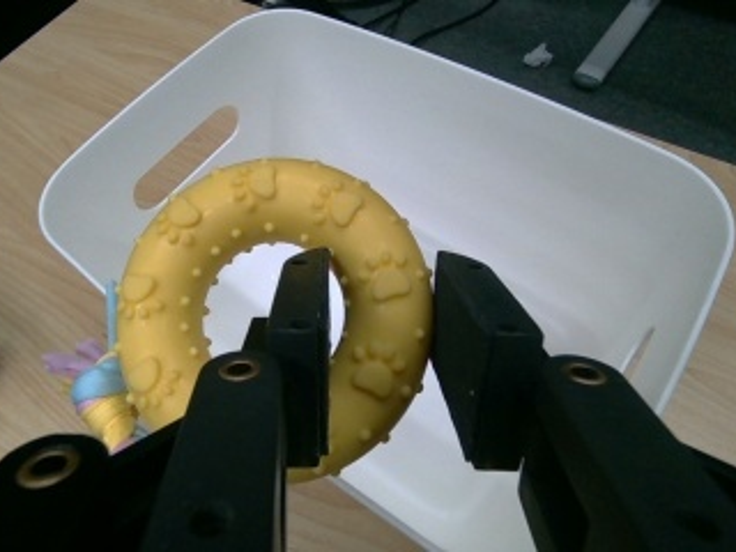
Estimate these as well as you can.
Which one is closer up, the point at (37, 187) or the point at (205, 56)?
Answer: the point at (205, 56)
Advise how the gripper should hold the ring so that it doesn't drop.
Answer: Pinch one side of the ring firmly
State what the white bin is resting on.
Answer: A wooden table
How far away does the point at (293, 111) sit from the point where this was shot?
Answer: 324 millimetres
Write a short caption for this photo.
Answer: Gripper holding a yellow paw-print ring over a bin
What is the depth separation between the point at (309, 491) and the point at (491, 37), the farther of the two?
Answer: 1172 millimetres
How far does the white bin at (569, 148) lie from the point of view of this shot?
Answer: 236 millimetres
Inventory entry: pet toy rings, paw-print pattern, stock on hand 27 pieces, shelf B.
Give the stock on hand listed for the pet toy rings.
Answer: 27 pieces
